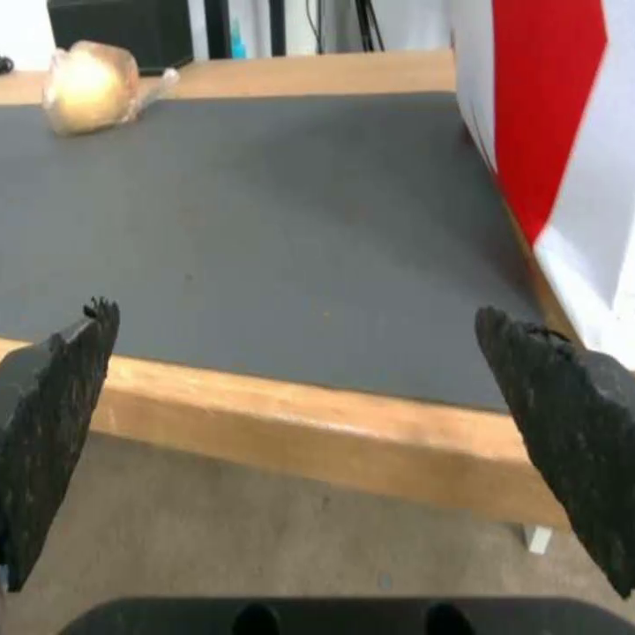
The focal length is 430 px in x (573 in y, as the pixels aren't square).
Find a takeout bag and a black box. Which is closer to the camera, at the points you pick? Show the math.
Takeout bag: at (570, 85), depth ≈ 15.9 cm
Black box: at (150, 27), depth ≈ 67.3 cm
Comparison: 15.9 < 67.3
Closer: takeout bag
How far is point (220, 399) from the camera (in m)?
0.20
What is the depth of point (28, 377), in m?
0.09
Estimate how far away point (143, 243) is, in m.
0.29
